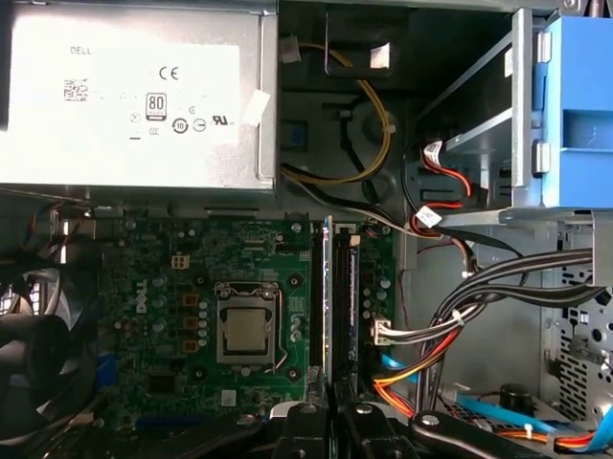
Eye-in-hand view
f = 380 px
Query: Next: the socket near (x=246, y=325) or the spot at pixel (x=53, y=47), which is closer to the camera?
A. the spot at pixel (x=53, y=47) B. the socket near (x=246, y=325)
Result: A
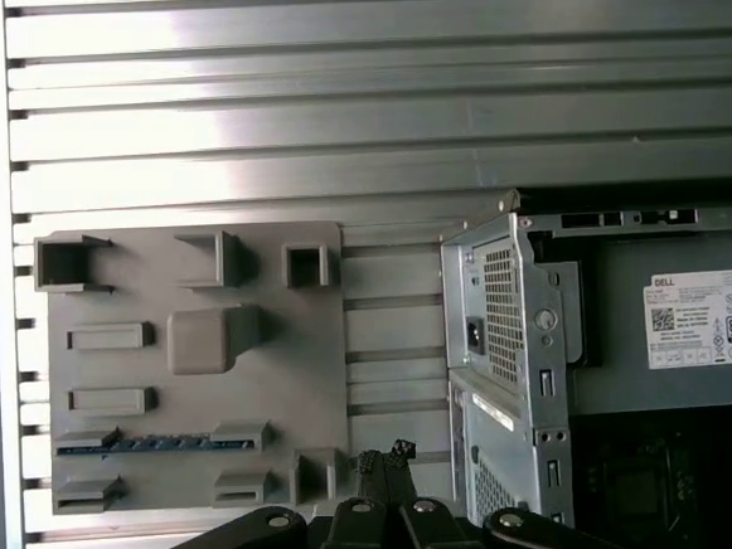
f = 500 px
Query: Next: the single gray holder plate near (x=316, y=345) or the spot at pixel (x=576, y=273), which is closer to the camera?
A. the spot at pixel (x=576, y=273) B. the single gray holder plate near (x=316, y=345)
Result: A
